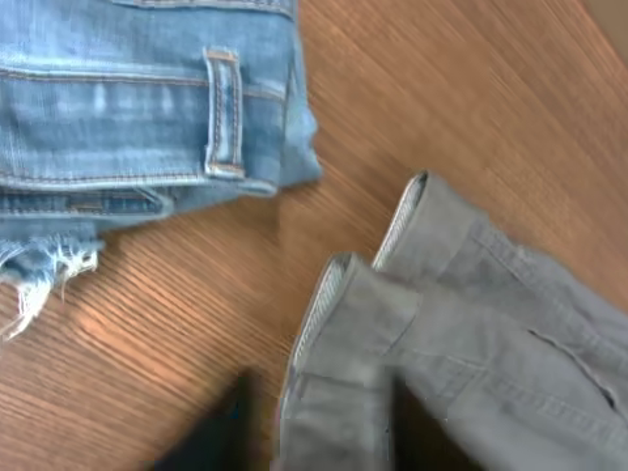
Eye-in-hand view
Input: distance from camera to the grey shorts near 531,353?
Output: 28.3 centimetres
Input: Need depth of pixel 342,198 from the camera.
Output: 23.3 centimetres
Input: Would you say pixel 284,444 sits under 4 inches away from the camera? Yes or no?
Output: No
